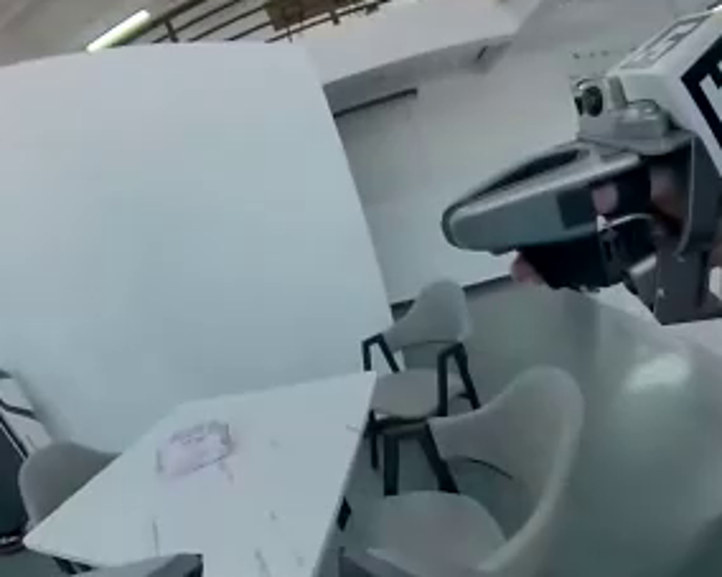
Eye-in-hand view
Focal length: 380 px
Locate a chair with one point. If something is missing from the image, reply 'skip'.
(504, 453)

